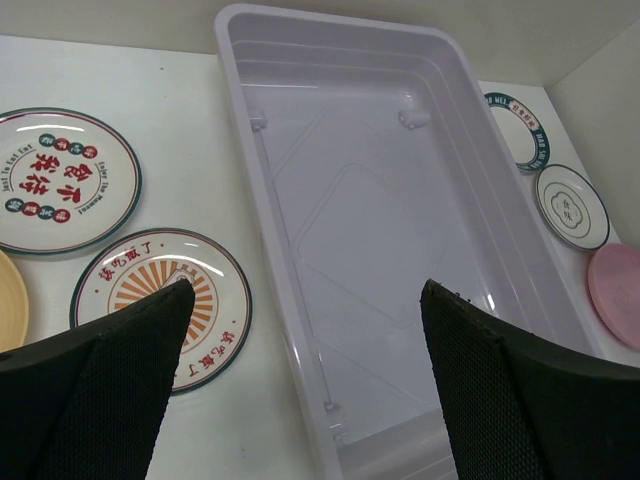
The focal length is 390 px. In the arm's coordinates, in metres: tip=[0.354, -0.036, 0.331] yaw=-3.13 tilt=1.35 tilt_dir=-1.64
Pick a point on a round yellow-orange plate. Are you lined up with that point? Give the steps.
Round yellow-orange plate: at (14, 300)
Where the gripper would land if lowered straight down: (211, 379)
Offset right in the picture ≈ -0.190 m
Offset up in the picture ≈ 0.060 m
Picture right, in the arm's axes = (cos(yaw), sin(yaw)) = (cos(-3.13), sin(-3.13)) = (-1.000, -0.012)
Picture up, in the arm's axes = (-sin(yaw), cos(yaw)) = (0.012, -1.000)
Move = offset right * picture right + offset up * picture up = -0.190 * (-1.000, -0.012) + 0.060 * (0.012, -1.000) = (0.191, -0.058) m
New position = tip + move = (0.354, -0.036) + (0.191, -0.058) = (0.545, -0.094) m
Length of the move = sqrt(0.191^2 + (-0.058)^2) = 0.200 m
Lined up (within 0.02 m)? 0.200 >= 0.02, so no
